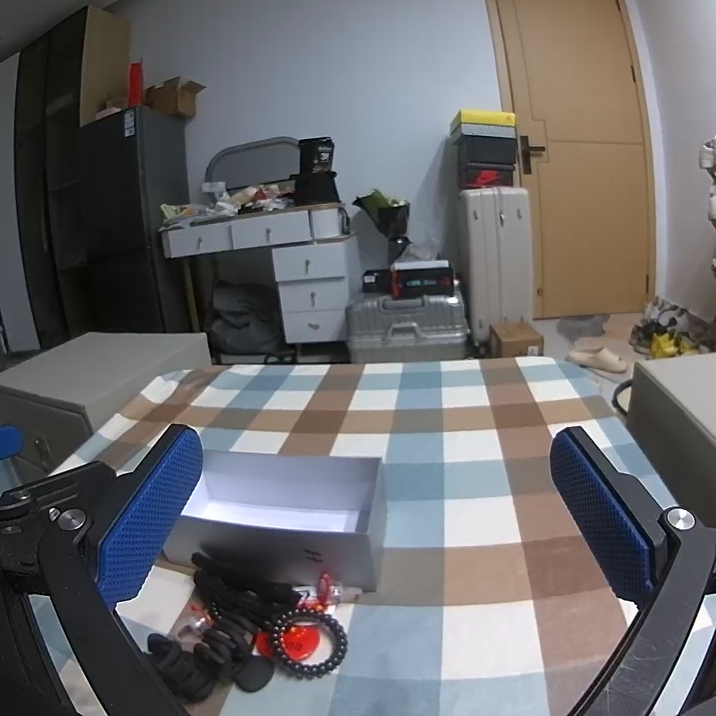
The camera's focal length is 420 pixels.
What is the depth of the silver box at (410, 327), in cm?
165.2
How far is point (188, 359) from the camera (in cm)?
74.3
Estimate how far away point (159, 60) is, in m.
2.100
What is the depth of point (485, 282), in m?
1.735
